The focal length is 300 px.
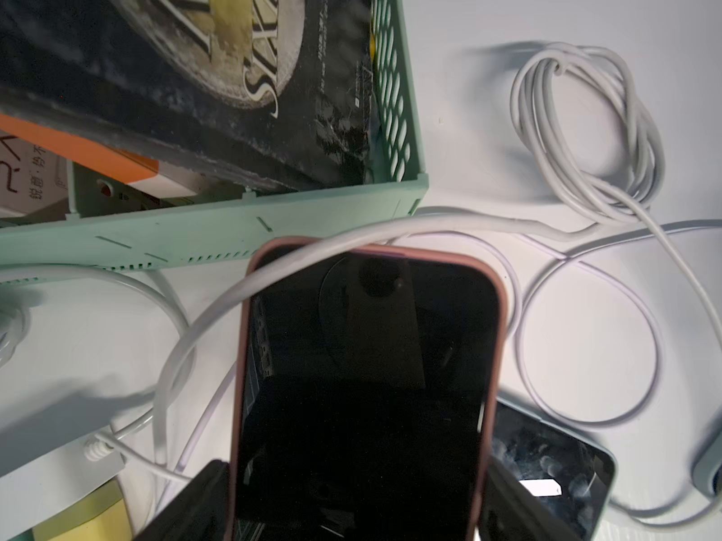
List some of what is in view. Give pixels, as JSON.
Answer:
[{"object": "white cable", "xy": [302, 262]}, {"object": "pink-cased phone", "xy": [367, 356]}]

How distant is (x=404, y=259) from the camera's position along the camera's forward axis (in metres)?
0.077

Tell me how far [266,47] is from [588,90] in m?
0.247

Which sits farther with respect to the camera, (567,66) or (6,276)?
(567,66)

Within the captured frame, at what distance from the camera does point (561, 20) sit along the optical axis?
248mm

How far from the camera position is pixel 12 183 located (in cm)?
13.9

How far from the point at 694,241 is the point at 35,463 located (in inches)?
19.27

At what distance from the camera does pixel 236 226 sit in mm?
154

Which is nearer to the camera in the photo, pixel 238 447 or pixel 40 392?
pixel 238 447

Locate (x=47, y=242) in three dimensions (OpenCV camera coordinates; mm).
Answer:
(-151, -12, 142)

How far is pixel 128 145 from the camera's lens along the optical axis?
0.263 ft

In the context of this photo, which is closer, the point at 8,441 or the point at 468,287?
the point at 468,287

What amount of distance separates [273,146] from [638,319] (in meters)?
0.267

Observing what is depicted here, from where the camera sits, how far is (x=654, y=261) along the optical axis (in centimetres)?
22.7

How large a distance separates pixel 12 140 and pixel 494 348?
0.219 m

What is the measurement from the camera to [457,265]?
0.076 metres

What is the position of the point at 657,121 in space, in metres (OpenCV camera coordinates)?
(0.225, -0.105, 0.240)

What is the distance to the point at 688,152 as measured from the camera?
0.778 feet
